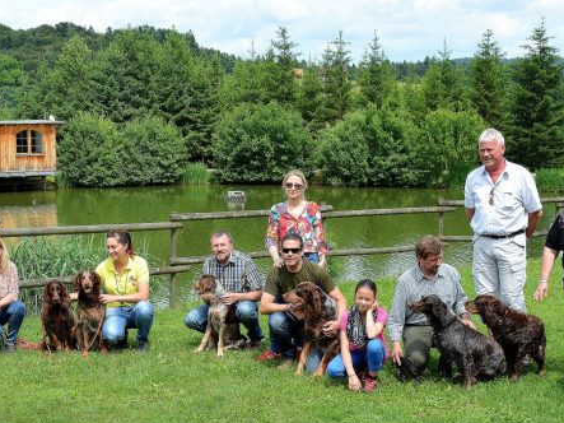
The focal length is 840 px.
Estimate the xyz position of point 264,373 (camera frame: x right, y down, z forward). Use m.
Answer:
(-0.14, 1.30, 6.76)

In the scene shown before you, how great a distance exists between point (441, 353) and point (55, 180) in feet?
133

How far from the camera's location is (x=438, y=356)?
23.9ft

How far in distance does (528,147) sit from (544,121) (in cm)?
142

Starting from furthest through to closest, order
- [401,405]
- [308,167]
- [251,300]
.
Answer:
[308,167]
[251,300]
[401,405]

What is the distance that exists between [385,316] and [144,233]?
16.0 m

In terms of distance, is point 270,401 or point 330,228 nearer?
point 270,401

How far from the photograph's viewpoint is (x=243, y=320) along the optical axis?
7585 mm

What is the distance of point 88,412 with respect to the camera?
19.0 ft

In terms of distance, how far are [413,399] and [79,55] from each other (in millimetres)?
53520

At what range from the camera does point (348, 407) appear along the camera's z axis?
232 inches

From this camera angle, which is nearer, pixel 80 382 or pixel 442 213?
pixel 80 382

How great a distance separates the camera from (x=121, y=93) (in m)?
49.6

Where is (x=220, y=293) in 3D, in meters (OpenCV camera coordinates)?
(-0.54, 0.72, 7.42)

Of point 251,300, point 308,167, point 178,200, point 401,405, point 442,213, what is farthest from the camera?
point 308,167

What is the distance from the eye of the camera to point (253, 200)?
3822 centimetres

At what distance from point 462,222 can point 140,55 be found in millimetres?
30181

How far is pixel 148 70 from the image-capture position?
50258mm

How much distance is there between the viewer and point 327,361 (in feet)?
21.8

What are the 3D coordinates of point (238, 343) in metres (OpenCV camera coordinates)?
(-0.40, 1.20, 7.68)

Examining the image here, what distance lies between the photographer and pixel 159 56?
165ft

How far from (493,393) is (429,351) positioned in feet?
2.14

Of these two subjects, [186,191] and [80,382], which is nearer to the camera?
[80,382]
